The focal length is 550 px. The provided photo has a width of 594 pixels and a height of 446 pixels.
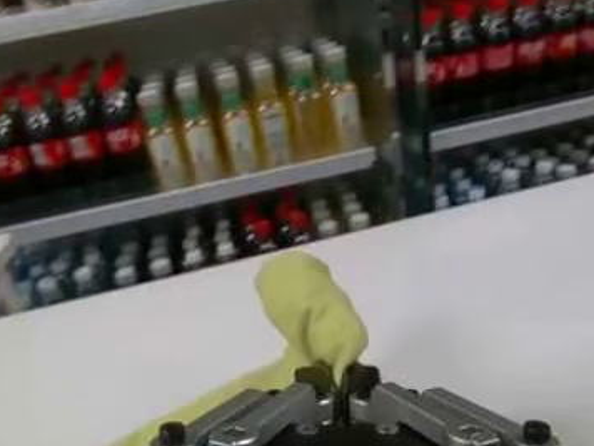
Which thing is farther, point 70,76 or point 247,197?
point 247,197

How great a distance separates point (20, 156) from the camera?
101.7 centimetres

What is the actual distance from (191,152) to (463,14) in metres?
0.60

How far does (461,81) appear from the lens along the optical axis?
1.12 m

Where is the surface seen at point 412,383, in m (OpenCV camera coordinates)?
(0.083, 0.115, 0.390)

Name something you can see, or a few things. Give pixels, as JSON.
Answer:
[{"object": "shirt", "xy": [306, 309]}]

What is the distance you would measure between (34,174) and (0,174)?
5.7cm

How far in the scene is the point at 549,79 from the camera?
115.3 centimetres

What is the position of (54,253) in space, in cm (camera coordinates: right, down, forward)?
(-54.6, 6.8, 123.7)

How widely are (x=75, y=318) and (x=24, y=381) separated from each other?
0.301 feet

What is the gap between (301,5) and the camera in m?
1.29

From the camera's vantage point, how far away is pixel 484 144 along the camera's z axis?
1.37m

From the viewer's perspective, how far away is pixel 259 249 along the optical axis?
1157 millimetres

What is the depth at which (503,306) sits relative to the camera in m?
0.45

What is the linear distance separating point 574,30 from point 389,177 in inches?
19.30

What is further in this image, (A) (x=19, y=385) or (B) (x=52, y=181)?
(B) (x=52, y=181)

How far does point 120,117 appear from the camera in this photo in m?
1.03

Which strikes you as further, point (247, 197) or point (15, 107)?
point (247, 197)
